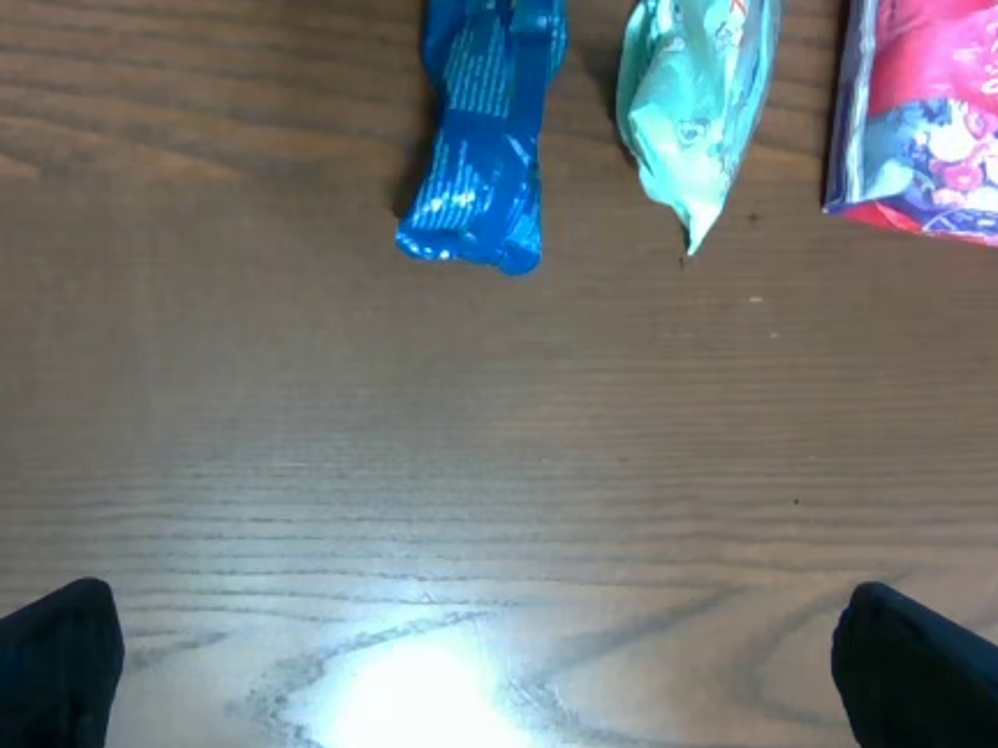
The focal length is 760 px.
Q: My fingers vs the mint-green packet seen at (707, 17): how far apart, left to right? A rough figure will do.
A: Right by 0.09 metres.
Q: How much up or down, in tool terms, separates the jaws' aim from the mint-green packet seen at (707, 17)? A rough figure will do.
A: Up by 0.06 metres.
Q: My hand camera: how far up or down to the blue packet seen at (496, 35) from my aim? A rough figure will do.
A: Up by 0.06 metres.
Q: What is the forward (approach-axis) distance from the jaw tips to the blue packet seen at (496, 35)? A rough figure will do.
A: Approx. 0.23 metres.
